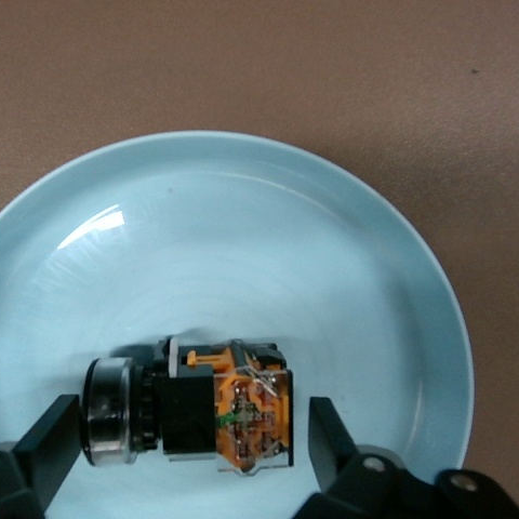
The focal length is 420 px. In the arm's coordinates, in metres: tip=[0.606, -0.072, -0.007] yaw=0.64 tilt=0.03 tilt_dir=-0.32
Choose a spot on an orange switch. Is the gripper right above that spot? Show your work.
Orange switch: pixel (196, 415)
Going straight down, the gripper lands at: (194, 422)
Gap right in the picture: about 0.002 m
Gap up in the picture: about 0.018 m
Picture right, in the arm's axes = (cos(yaw), sin(yaw)) = (cos(0.64), sin(0.64)) = (0.802, 0.597)
Picture up, in the arm's axes = (-sin(yaw), cos(yaw)) = (-0.597, 0.802)
Move = gap right * picture right + gap up * picture up = 0.002 * (0.802, 0.597) + 0.018 * (-0.597, 0.802) = (-0.009, 0.016) m
New position = tip + move = (0.606, -0.072) + (-0.009, 0.016) = (0.597, -0.056) m
Length of the move = sqrt((-0.009)^2 + 0.016^2) = 0.018 m
Lined up (within 0.02 m)? 0.018 < 0.02, so yes
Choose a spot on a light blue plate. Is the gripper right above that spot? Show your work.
Light blue plate: pixel (196, 216)
Going straight down, the gripper lands at: (194, 422)
Gap right in the picture: about 0.003 m
Gap up in the picture: about 0.080 m
Picture right, in the arm's axes = (cos(yaw), sin(yaw)) = (cos(0.64), sin(0.64)) = (0.802, 0.597)
Picture up, in the arm's axes = (-sin(yaw), cos(yaw)) = (-0.597, 0.802)
Move = gap right * picture right + gap up * picture up = 0.003 * (0.802, 0.597) + 0.080 * (-0.597, 0.802) = (-0.045, 0.066) m
New position = tip + move = (0.606, -0.072) + (-0.045, 0.066) = (0.561, -0.006) m
Length of the move = sqrt((-0.045)^2 + 0.066^2) = 0.080 m
Lined up (within 0.02 m)? 0.080 >= 0.02, so no
